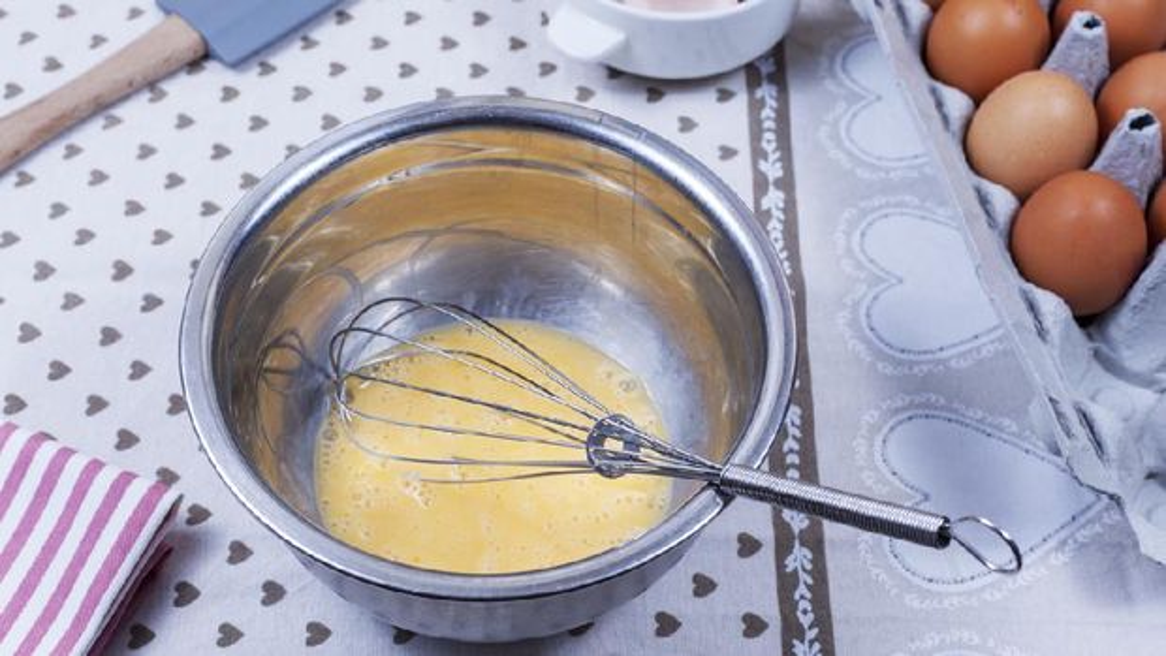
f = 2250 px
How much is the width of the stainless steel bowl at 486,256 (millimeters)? My estimate is 205 millimeters.
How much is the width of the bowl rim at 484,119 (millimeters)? My estimate is 192 millimeters.
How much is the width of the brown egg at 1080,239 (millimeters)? My estimate is 47 millimeters.
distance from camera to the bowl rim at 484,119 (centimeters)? Depth: 75.6 centimeters.
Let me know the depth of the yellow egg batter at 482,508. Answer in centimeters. It's 75.2 centimeters away.
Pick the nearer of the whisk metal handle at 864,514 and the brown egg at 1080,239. The whisk metal handle.
